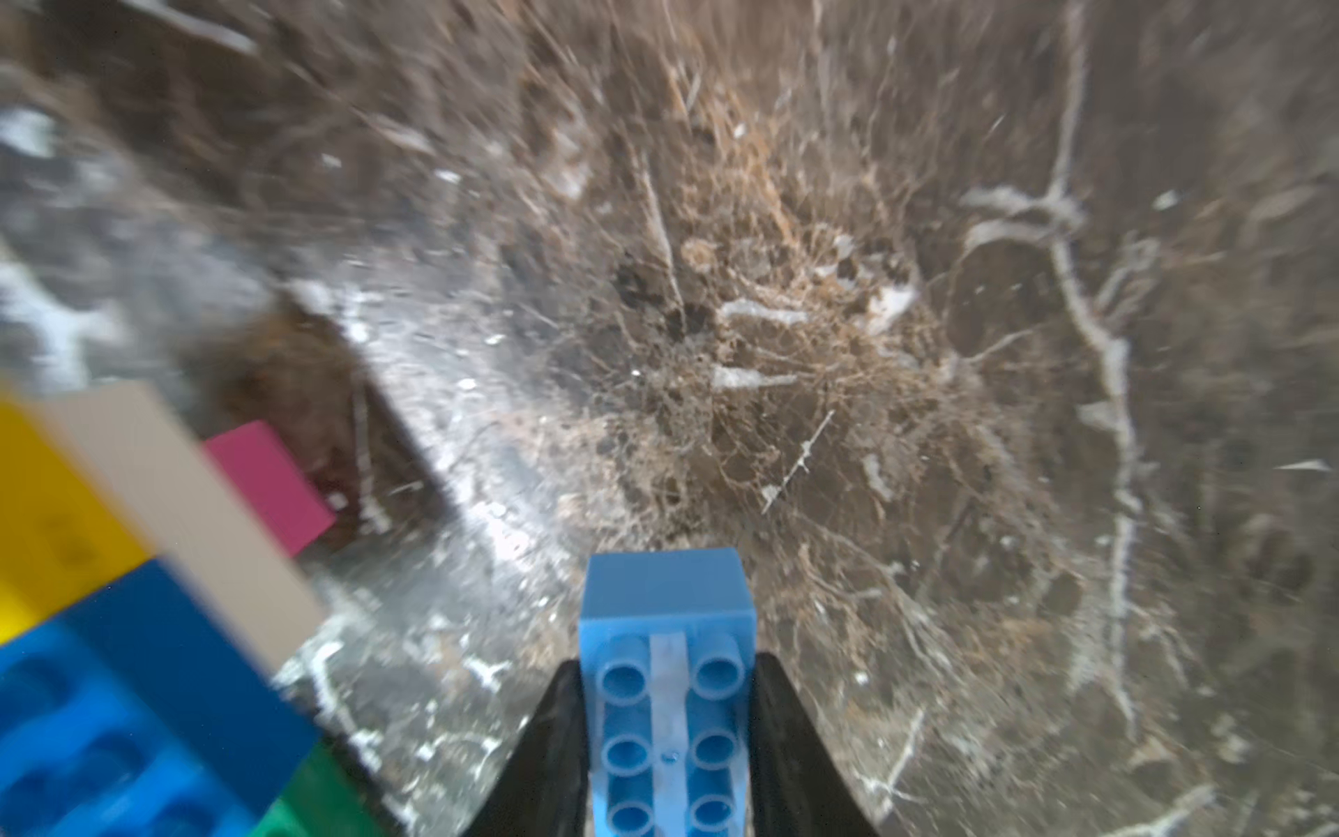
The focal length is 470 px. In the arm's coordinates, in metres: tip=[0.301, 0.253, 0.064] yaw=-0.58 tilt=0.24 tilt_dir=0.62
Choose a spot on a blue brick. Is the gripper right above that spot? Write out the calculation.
Blue brick: pixel (667, 605)
Spot straight below the gripper: (670, 686)
Error right in the image ≈ -0.001 m
Error up in the image ≈ 0.021 m
Image right, in the arm's axes = (cos(yaw), sin(yaw)) = (cos(-0.58), sin(-0.58)) = (0.836, -0.548)
Image up, in the arm's axes = (-sin(yaw), cos(yaw)) = (0.548, 0.836)
Move = error right * image right + error up * image up = -0.001 * (0.836, -0.548) + 0.021 * (0.548, 0.836) = (0.011, 0.018) m
New position = tip + move = (0.301, 0.253) + (0.011, 0.018) = (0.312, 0.271) m
Length of the move = sqrt(0.011^2 + 0.018^2) = 0.021 m
Lined up (within 0.02 m)? 0.021 >= 0.02, so no
